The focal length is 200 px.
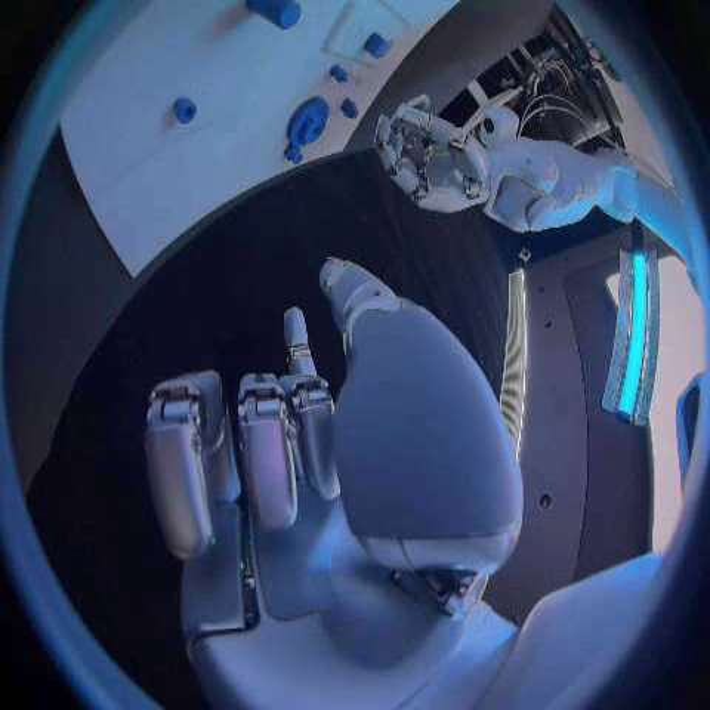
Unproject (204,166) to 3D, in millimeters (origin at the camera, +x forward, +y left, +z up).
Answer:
(129, 141, 147)

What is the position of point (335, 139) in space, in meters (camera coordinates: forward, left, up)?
(0.267, 0.025, 0.297)

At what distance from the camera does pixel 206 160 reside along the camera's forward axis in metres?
0.126

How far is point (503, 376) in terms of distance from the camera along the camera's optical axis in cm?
138.4

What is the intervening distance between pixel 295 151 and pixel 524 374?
187.4 centimetres

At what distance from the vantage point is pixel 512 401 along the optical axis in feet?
3.985

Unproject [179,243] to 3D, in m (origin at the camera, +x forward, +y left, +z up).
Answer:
(0.176, 0.207, 0.109)

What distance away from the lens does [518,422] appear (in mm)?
1101

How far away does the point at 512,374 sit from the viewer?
1.334 m

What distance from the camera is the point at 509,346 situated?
1502 millimetres

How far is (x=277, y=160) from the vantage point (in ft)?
0.698

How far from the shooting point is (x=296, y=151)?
210 mm

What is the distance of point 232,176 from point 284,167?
9.5cm

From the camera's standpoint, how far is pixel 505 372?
4.575 ft
